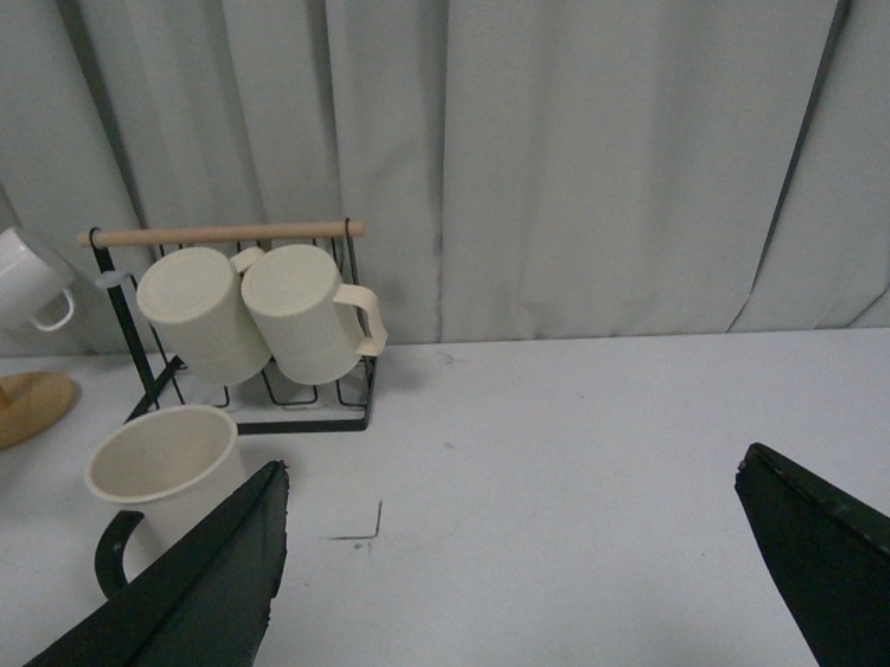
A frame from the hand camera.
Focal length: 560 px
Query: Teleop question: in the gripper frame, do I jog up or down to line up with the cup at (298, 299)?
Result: Down.
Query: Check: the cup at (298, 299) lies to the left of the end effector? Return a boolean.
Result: True
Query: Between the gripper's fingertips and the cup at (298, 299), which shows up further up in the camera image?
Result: The cup at (298, 299).
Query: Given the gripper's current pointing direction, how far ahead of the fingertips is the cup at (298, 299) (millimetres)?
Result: ~296mm.
